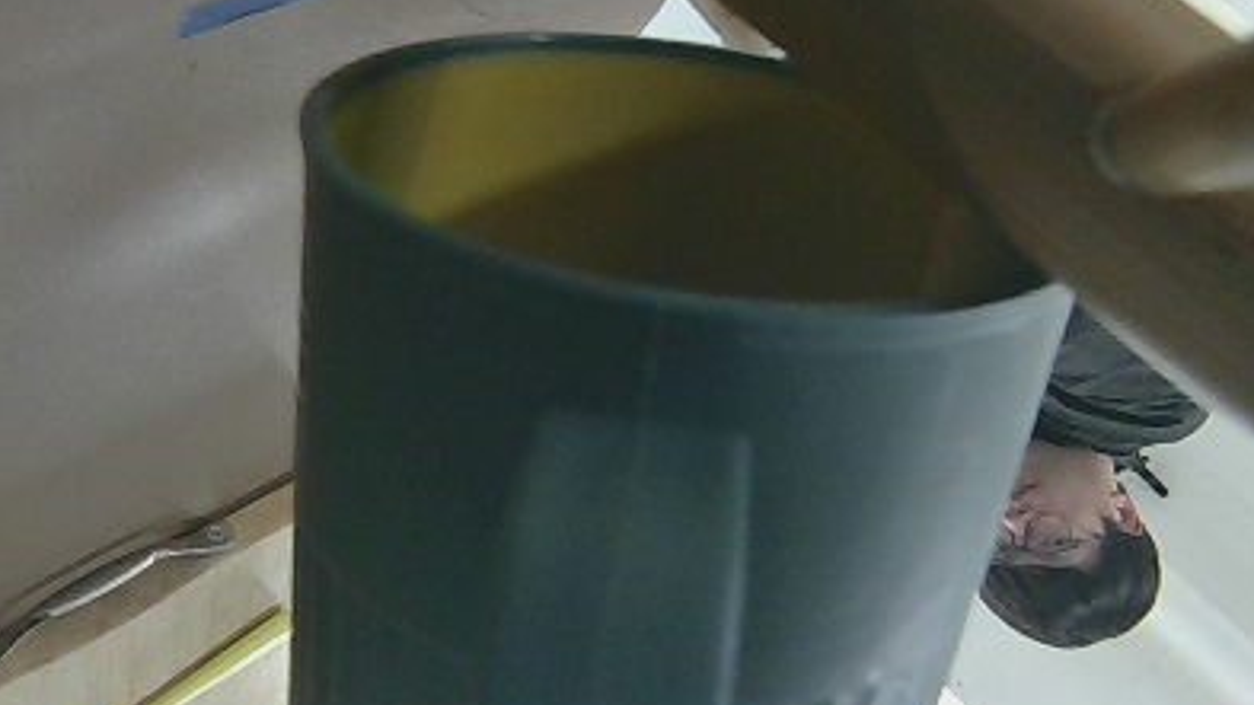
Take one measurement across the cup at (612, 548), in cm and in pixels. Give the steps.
True span ≈ 6.9 cm
Opposite edges: (297, 541), (987, 557)
Apparent span = √((987 - 297)² + (557 - 541)²) = 690 px
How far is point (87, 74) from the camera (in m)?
0.372
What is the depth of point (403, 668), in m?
0.142
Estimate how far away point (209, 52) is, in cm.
39.8
